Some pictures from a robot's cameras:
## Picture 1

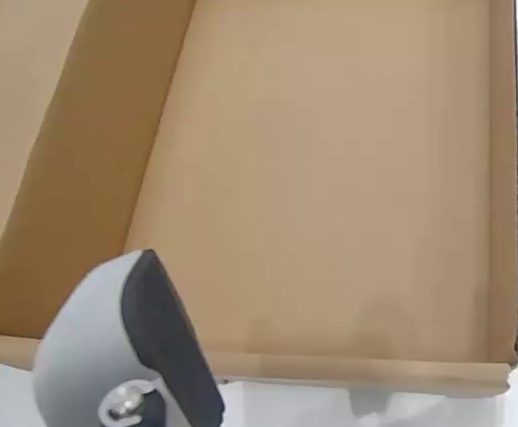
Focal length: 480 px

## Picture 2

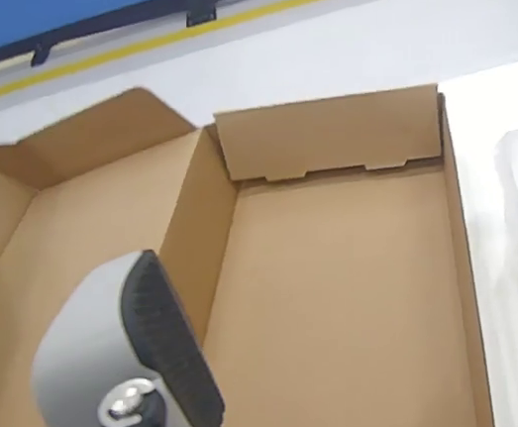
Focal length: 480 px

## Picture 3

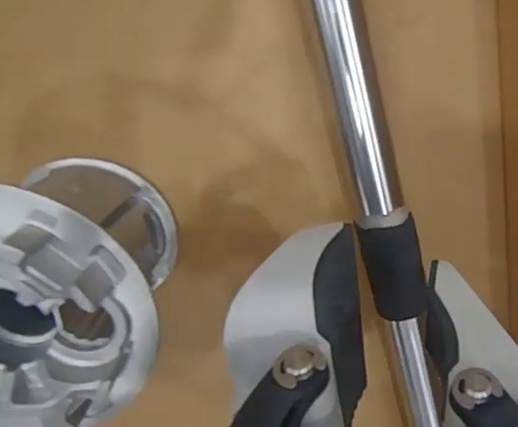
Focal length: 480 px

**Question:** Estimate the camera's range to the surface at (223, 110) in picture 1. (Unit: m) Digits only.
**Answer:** 0.316

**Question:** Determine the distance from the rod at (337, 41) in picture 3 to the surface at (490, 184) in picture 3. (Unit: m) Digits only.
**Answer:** 0.072

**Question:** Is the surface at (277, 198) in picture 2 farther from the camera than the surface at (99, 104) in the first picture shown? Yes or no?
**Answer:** Yes.

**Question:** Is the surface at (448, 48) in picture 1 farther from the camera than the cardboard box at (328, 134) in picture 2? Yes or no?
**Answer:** No.

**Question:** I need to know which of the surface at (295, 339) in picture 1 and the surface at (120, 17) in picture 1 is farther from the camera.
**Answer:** surface at (120, 17) in picture 1

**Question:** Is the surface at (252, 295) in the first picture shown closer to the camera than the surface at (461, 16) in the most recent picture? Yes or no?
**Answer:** No.

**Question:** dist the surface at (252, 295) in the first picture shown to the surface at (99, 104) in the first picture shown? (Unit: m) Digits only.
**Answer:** 0.133

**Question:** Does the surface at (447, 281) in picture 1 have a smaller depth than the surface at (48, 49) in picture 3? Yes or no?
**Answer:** No.

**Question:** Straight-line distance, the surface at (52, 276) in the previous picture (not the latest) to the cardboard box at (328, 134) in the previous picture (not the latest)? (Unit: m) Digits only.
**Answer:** 0.260

